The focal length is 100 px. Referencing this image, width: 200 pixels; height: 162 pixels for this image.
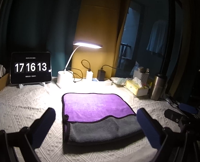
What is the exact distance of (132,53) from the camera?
2.40m

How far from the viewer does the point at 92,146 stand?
225 mm

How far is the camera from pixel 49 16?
415mm

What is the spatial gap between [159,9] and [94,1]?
2.10m

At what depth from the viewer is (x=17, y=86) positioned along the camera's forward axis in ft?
1.24

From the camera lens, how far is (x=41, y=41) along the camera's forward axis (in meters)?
0.47

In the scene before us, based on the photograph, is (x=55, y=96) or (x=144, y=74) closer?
(x=55, y=96)

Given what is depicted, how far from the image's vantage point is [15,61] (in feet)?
1.22

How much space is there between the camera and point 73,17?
0.48 m

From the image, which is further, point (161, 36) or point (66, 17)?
point (161, 36)

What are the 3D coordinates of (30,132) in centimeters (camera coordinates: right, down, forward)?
(-5.9, 4.5, 5.9)

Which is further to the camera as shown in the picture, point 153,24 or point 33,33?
point 153,24

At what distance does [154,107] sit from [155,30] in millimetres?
1958

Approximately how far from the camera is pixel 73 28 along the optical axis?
1.666ft

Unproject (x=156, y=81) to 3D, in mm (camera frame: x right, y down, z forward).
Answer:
(337, 0, 514)

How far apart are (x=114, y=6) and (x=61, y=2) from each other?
0.32 m

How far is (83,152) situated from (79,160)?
0.03 meters
